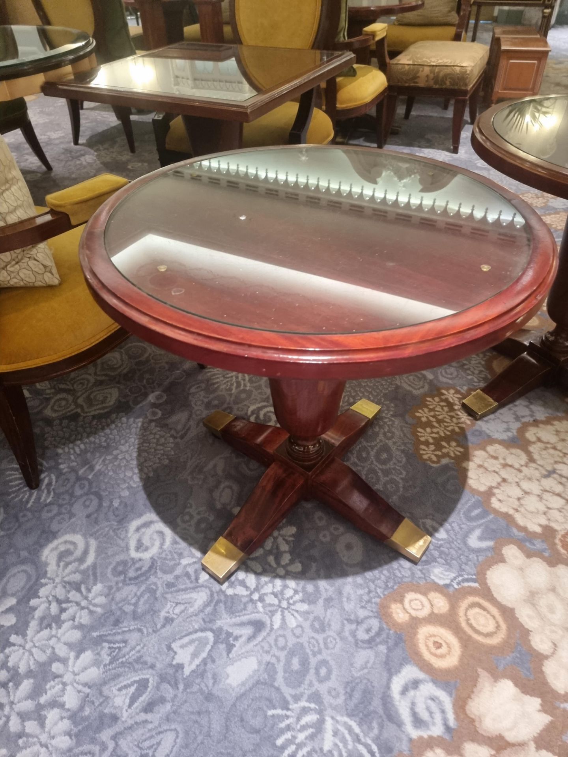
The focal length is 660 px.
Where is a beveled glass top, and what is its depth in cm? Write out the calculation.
Location: (316, 240)
Edge pixels: (104, 237), (529, 243)
Size in the image = sqrt((529 - 104)^2 + (243 - 237)^2) = 425 px
Physical size: about 62.3 cm
Distance from the camera = focal length * physical size / size in the image = 660 * 62.3 / 425 = 96.7 cm
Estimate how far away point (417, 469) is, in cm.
130.2
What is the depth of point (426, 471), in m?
1.30
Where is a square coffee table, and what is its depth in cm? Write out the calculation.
Location: (207, 85)
Edge pixels: (45, 92), (352, 60)
Size in the image = sqrt((352 - 45)^2 + (92 - 60)^2) = 309 px
Physical size: about 75.0 cm
Distance from the camera = focal length * physical size / size in the image = 660 * 75.0 / 309 = 160.2 cm
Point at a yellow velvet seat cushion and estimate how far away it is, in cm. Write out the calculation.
Location: (263, 129)
Edge pixels: (166, 138), (331, 123)
Size in the image = sqrt((331 - 166)^2 + (138 - 123)^2) = 166 px
Physical size: about 45.1 cm
Distance from the camera = focal length * physical size / size in the image = 660 * 45.1 / 166 = 179.3 cm
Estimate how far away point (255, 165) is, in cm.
121.2
